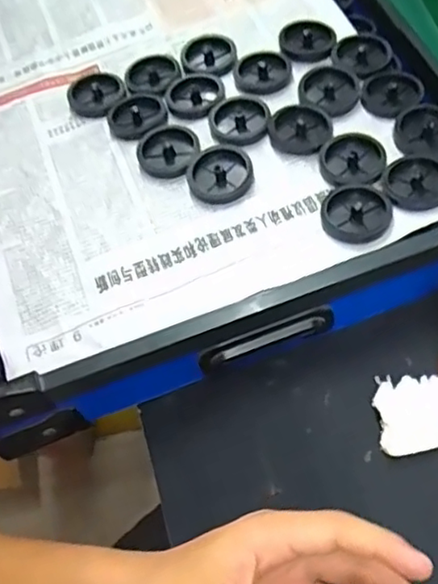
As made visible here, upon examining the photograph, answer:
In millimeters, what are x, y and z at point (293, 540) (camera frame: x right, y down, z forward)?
(35, 116, 279)

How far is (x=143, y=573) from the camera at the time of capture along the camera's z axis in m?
0.295

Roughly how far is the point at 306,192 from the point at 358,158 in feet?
0.171

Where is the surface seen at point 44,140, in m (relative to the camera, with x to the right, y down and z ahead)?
(-0.166, -0.144, 0.607)

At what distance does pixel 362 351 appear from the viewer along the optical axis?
48.3 centimetres

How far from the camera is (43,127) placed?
61.4 centimetres

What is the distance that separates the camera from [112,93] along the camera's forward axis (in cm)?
62.3

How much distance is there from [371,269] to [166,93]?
29.1 cm

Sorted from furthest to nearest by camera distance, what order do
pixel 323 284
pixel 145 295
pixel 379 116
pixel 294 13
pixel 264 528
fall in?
1. pixel 294 13
2. pixel 379 116
3. pixel 145 295
4. pixel 323 284
5. pixel 264 528

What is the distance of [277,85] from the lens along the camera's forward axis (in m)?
0.589

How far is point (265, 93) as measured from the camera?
1.943 ft

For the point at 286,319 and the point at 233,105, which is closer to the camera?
the point at 286,319

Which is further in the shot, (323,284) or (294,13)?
(294,13)

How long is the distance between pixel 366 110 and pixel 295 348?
22.8cm

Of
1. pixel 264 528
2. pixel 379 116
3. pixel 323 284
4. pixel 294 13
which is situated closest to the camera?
pixel 264 528

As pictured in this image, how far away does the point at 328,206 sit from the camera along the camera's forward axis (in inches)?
19.14

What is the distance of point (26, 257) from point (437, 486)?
367mm

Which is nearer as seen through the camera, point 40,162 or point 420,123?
point 420,123

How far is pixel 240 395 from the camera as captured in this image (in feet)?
1.587

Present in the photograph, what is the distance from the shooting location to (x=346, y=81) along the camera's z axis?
22.23 inches

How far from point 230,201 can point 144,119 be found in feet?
0.452

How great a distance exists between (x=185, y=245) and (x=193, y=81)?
0.652 ft

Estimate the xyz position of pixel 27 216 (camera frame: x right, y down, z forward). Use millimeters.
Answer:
(-165, -64, 545)
